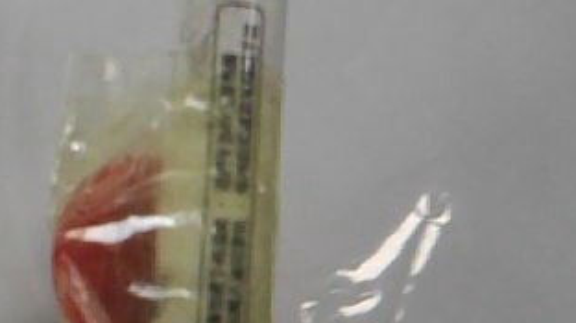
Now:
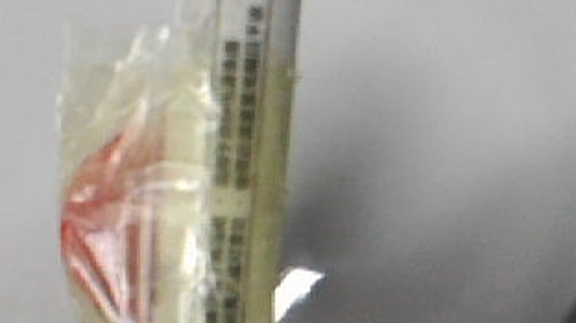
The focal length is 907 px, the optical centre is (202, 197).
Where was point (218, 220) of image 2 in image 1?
moved
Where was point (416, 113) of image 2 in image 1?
out of view
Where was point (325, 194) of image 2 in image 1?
[515, 120]
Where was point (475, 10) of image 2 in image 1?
out of view
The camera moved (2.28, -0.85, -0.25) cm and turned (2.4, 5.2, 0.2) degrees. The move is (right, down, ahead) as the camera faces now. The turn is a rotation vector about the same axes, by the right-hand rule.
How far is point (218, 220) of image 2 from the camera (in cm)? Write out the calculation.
Same point in image 1: it moved, so can't triangulate
Estimated depth ≈ 10.9 cm
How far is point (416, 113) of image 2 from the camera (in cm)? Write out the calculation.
Same point in image 1: out of view, so can't triangulate
Estimated depth ≈ 24.4 cm
